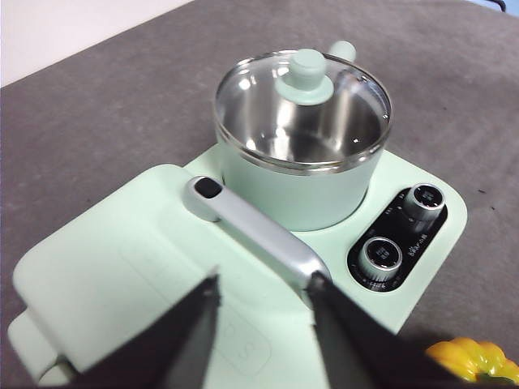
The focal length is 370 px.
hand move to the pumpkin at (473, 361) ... 6.3 inches right, 5.9 inches down, 4.7 inches forward
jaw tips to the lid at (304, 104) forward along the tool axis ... 8.3 inches
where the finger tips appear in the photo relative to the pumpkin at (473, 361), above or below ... above
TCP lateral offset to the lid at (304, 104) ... 1.2 inches right
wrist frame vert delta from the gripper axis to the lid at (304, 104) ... 1.3 inches up
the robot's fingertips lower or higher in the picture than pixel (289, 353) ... higher
